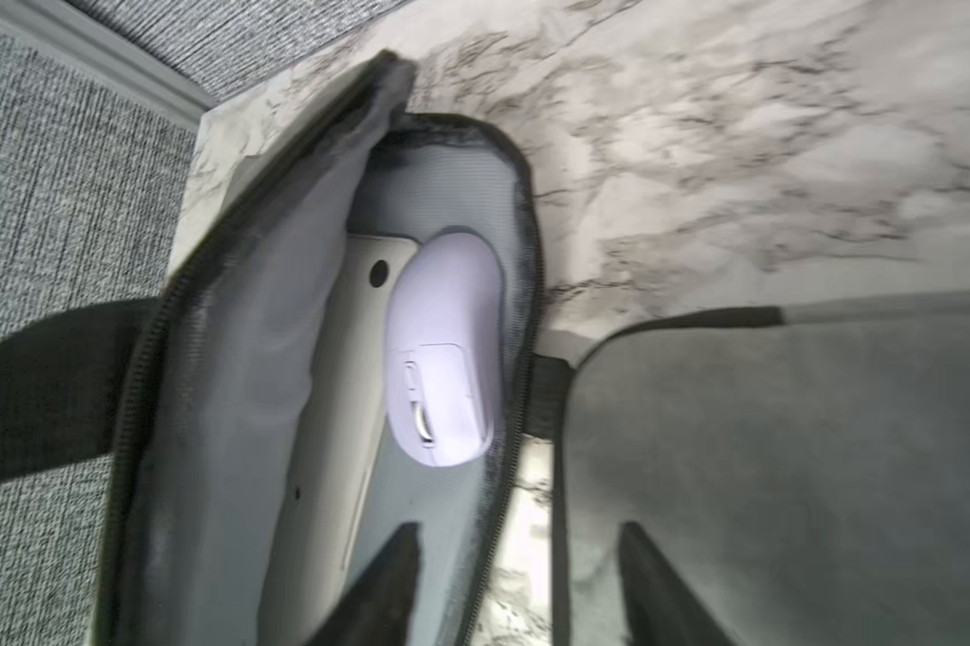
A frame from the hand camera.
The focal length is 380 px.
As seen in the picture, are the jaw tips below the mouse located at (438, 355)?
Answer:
Yes.
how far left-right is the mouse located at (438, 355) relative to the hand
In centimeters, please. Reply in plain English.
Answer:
The lateral shift required before the jaws line up with the mouse located at (438, 355) is 3.7 centimetres to the left.
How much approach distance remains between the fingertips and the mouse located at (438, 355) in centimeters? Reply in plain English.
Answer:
The axial distance from the jaws to the mouse located at (438, 355) is 7.9 centimetres.
